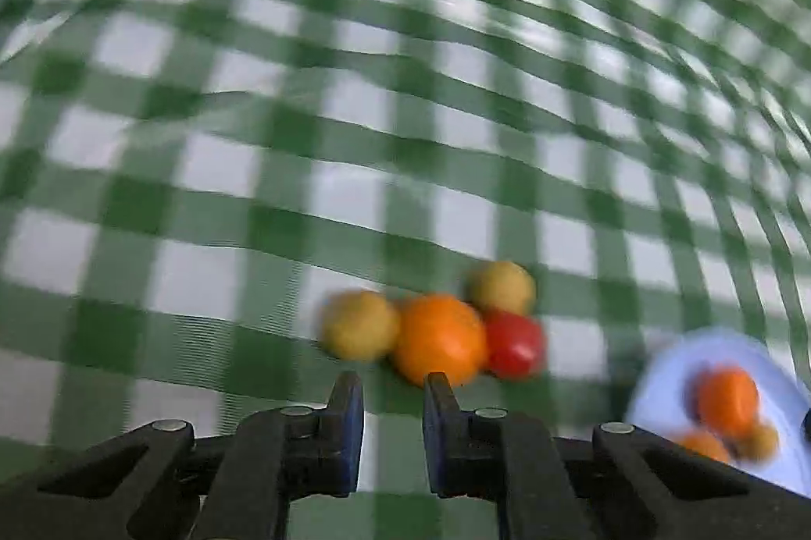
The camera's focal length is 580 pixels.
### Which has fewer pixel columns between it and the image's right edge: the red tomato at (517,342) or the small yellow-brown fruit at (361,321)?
The red tomato

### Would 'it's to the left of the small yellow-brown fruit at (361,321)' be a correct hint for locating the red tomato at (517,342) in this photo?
No

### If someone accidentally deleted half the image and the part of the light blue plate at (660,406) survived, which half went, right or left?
Left

